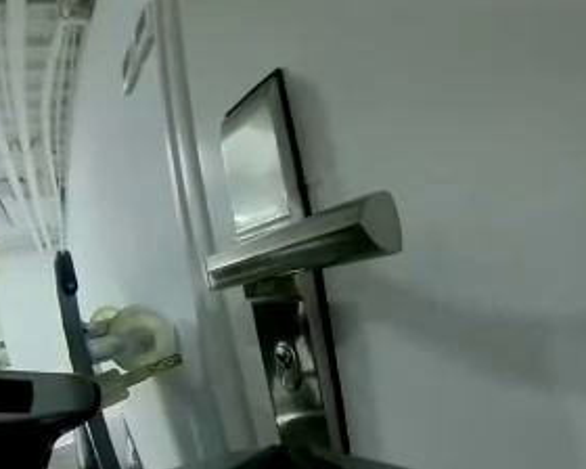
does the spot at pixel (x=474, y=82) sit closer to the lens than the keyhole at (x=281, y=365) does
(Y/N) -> Y.
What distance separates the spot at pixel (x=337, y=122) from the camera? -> 17.6 cm.
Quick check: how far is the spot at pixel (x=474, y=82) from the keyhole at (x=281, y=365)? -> 20.2 cm.
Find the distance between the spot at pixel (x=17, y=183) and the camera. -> 222.5 cm.
